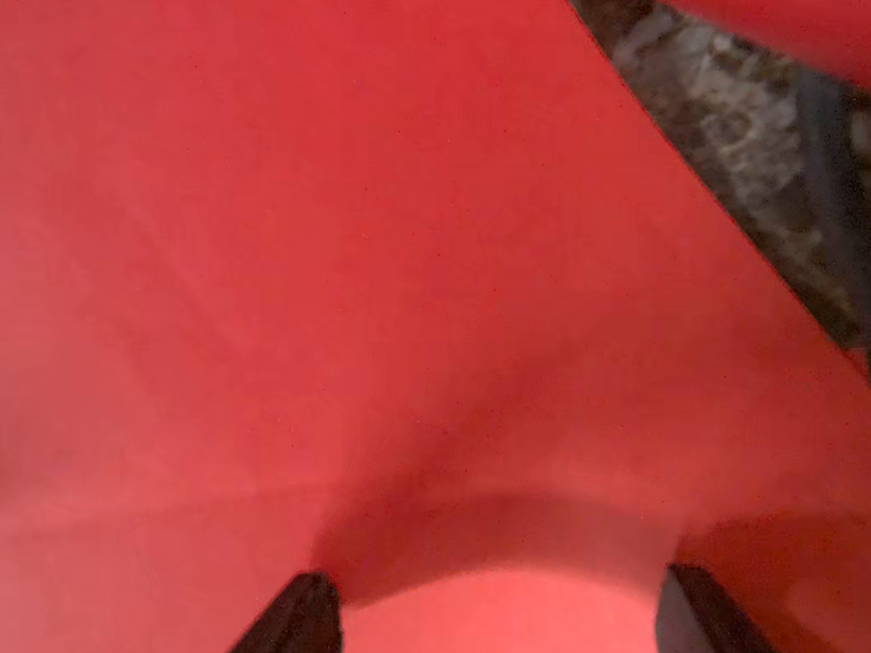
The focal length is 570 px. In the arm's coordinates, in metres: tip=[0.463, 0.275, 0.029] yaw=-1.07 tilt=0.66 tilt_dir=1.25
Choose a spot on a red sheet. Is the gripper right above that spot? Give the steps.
Red sheet: at (219, 261)
Where the gripper would land: (501, 600)
Gap right in the picture ≈ -0.041 m
Gap up in the picture ≈ 0.053 m
Picture right, in the arm's axes = (cos(yaw), sin(yaw)) = (cos(-1.07), sin(-1.07)) = (0.480, -0.877)
Picture up, in the arm's axes = (-sin(yaw), cos(yaw)) = (0.877, 0.480)
Move = gap right × picture right + gap up × picture up = -0.041 × (0.480, -0.877) + 0.053 × (0.877, 0.480) = (0.027, 0.061) m
New position = tip + move = (0.463, 0.275) + (0.027, 0.061) = (0.490, 0.336) m
Length of the move = √(0.027² + 0.061²) = 0.067 m
Lined up (within 0.02 m)? 0.067 ≥ 0.02, so no
